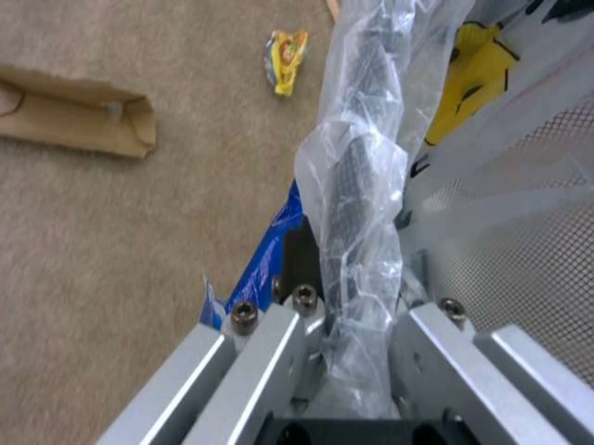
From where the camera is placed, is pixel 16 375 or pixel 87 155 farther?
pixel 87 155

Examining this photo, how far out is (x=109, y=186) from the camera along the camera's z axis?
0.400 meters

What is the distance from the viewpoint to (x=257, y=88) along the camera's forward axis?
49.0 centimetres

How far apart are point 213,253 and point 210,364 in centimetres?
34.6

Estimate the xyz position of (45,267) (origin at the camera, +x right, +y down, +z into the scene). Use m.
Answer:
(-0.303, 0.040, 0.359)

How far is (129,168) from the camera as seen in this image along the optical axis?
41.2 centimetres

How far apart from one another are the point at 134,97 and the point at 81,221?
5.43 inches

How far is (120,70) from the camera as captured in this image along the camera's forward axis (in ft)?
1.460

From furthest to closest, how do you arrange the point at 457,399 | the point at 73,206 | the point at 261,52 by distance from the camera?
the point at 261,52 > the point at 73,206 > the point at 457,399

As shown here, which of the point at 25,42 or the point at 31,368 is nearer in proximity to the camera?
the point at 31,368

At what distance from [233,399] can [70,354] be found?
1.255 feet

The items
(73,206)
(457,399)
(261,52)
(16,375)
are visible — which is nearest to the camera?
(457,399)

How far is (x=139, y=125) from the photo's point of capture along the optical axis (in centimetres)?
41.8

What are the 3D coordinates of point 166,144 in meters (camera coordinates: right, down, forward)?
(-0.188, -0.085, 0.432)

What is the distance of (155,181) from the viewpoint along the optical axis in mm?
416

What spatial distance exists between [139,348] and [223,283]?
0.375 ft

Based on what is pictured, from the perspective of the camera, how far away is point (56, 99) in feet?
1.323

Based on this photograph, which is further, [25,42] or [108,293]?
[25,42]

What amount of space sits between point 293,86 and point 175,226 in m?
0.256

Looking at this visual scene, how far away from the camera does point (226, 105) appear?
47.0cm

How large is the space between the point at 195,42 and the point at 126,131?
6.31 inches

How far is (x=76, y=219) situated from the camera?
38.0cm

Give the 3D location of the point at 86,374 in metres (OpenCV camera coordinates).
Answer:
(-0.241, 0.131, 0.342)
